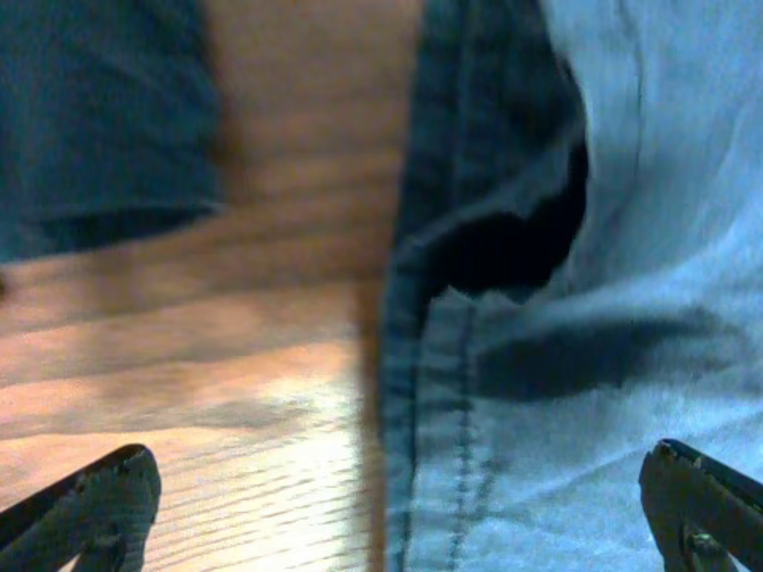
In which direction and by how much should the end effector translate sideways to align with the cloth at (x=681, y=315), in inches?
3.2 inches right
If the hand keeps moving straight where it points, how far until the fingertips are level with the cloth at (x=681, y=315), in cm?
around 5.9 centimetres
